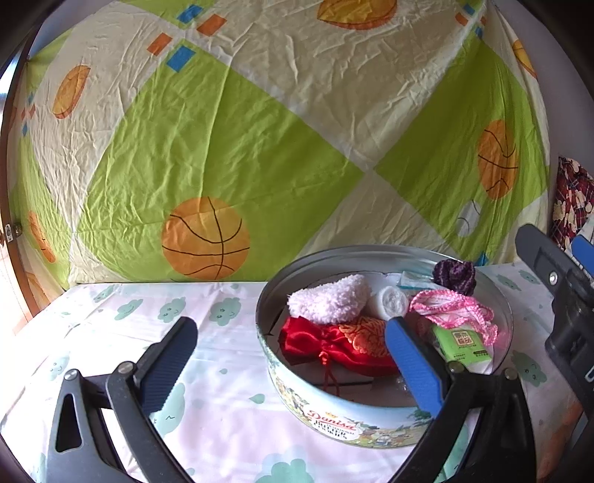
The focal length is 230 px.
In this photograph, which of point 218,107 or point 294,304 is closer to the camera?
point 294,304

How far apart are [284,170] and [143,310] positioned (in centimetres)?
31.2

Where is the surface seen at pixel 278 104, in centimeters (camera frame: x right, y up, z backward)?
(-1.4, 19.2, -24.5)

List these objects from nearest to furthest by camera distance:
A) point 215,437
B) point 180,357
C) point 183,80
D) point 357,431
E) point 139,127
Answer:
point 180,357 < point 357,431 < point 215,437 < point 183,80 < point 139,127

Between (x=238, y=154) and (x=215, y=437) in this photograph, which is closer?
(x=215, y=437)

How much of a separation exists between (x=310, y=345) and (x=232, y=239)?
22.0cm

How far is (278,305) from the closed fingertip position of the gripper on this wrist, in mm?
142

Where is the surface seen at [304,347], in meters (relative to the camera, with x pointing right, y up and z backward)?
(0.011, -0.069, -0.158)

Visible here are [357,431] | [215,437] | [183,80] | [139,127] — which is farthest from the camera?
[139,127]

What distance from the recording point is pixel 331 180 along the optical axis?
295 mm

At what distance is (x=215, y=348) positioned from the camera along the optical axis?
237mm

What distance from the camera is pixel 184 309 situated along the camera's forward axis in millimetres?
315

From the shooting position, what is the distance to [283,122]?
256 millimetres

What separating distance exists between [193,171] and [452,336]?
0.36 m

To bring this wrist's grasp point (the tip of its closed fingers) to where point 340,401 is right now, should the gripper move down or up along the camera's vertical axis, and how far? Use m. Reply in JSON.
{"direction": "down", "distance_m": 0.045}

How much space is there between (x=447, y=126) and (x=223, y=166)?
0.36m

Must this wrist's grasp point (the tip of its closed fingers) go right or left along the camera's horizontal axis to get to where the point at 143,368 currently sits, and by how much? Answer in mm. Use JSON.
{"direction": "left", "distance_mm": 54}

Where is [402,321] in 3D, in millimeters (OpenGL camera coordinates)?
(55, -33, -98)

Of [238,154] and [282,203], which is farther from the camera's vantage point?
[282,203]

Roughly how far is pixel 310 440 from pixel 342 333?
3.61 inches

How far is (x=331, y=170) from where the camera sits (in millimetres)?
288

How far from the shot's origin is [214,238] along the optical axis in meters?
0.33

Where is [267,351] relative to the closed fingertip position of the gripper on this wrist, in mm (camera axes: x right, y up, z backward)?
(-16, -35, -21)

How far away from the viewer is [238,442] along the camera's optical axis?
12.9cm

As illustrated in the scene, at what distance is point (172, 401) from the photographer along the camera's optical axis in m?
0.16

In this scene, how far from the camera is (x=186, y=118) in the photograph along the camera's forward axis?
248 millimetres
